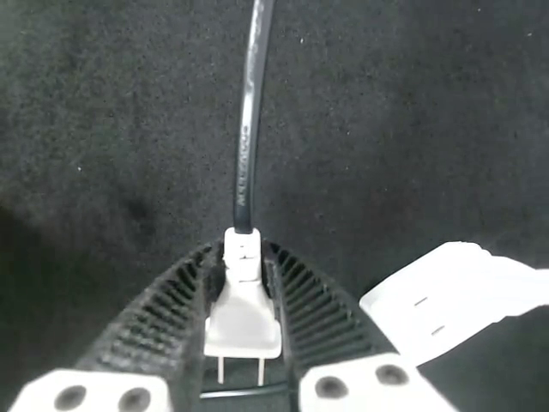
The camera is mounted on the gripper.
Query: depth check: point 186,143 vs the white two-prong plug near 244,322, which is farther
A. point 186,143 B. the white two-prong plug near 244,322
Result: A. point 186,143
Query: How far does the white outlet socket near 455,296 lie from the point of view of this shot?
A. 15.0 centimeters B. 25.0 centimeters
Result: A. 15.0 centimeters
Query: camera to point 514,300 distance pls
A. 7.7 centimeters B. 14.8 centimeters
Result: B. 14.8 centimeters
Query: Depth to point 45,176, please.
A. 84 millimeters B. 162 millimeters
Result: B. 162 millimeters
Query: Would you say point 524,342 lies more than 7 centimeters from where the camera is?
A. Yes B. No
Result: A. Yes
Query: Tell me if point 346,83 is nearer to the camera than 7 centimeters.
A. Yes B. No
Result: B. No
